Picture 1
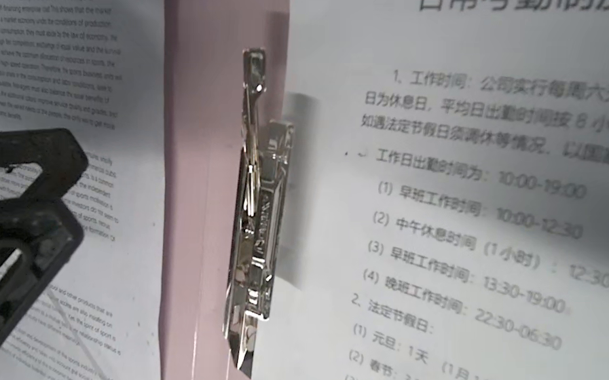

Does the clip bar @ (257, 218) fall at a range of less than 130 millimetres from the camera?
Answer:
No.
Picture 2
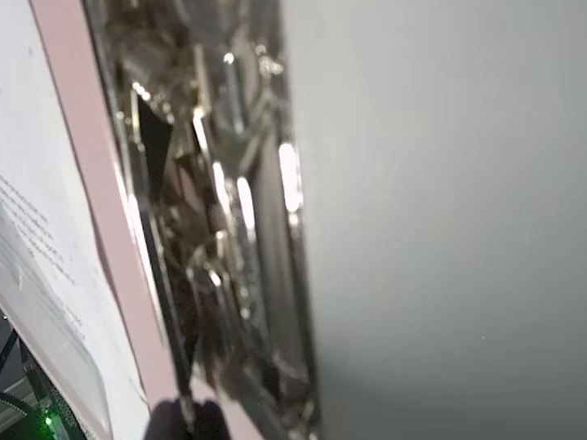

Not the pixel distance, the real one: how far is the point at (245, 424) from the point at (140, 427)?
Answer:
Looks like 91 millimetres.
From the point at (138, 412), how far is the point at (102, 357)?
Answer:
It comes to 21 millimetres.
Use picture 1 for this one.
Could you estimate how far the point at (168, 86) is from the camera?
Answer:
The point at (168, 86) sits about 213 millimetres away.
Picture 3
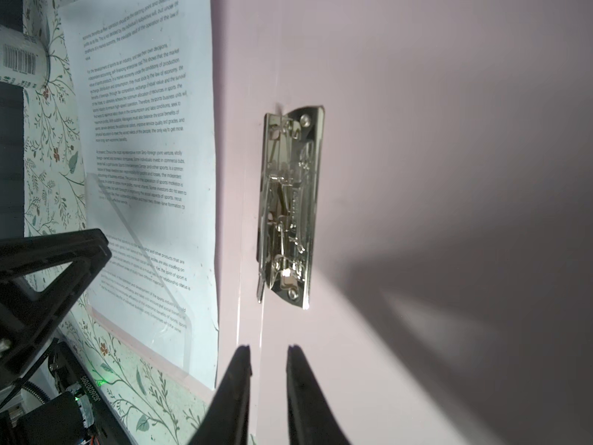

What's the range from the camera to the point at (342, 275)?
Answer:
About 128 millimetres.
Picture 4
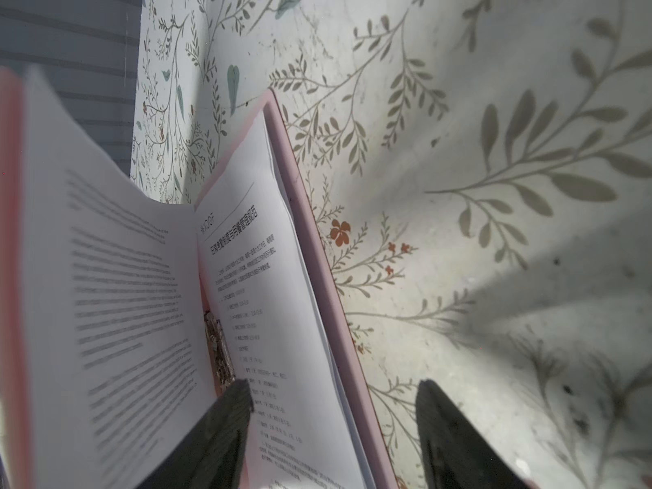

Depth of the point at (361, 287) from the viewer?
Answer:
Maybe 137 millimetres.
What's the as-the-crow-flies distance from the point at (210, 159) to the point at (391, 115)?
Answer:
Just about 195 millimetres.
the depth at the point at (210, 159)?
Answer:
250 millimetres, roughly.
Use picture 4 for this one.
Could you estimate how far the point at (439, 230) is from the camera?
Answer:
101 millimetres from the camera.
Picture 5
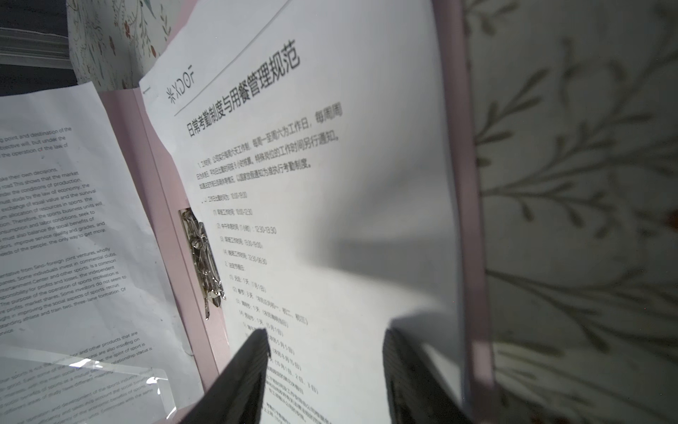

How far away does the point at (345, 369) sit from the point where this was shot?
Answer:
Depth: 119 millimetres.
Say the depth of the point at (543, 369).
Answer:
The point at (543, 369) sits about 62 millimetres away.
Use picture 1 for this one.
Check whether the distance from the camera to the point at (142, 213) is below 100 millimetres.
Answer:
No.
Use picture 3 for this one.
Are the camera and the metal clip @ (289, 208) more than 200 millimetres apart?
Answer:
No.
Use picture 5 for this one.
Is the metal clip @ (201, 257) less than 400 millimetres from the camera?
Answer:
Yes.
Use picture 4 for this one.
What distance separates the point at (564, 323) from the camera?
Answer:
It's 78 millimetres away.
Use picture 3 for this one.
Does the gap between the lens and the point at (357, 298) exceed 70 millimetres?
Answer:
Yes.
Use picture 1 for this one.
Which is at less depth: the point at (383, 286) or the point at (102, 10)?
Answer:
The point at (383, 286), by the look of it.
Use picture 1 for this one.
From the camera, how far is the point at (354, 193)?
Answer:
Somewhere near 162 millimetres.
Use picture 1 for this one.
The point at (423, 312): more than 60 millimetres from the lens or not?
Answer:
Yes.
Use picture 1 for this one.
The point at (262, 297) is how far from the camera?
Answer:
That's 184 millimetres.
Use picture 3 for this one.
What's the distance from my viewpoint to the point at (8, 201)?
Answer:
About 380 millimetres.
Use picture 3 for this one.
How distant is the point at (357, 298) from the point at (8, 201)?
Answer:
Close to 593 millimetres.
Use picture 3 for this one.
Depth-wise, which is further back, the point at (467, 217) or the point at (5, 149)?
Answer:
The farther one is the point at (5, 149).
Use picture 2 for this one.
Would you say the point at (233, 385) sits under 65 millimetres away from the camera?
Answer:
No.
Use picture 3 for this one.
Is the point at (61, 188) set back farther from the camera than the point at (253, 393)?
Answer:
Yes.
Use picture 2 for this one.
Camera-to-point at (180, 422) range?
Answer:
90 millimetres.
